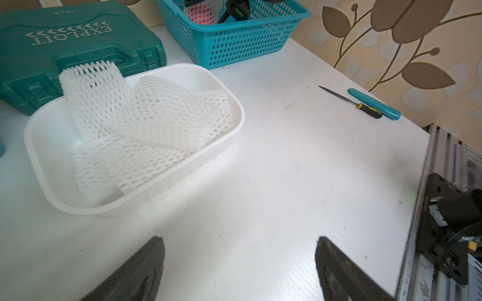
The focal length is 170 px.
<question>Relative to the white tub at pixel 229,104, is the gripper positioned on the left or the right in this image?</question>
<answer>right</answer>
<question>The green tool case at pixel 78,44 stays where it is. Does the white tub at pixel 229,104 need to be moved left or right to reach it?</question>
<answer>left</answer>
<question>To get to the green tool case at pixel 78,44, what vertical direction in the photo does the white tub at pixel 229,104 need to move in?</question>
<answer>up</answer>
